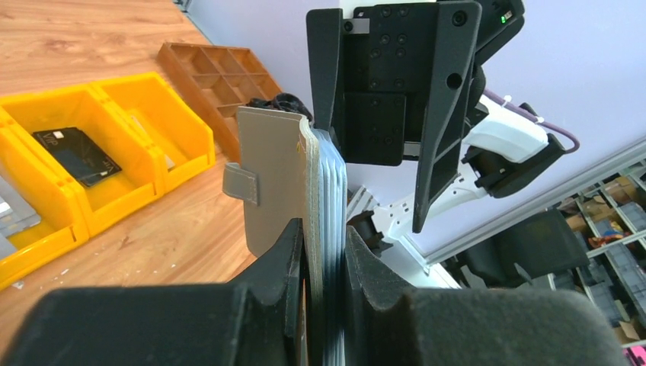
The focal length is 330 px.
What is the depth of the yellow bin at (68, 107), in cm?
40.6
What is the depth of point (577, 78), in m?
0.669
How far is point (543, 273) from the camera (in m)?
2.146
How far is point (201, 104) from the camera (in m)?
0.659
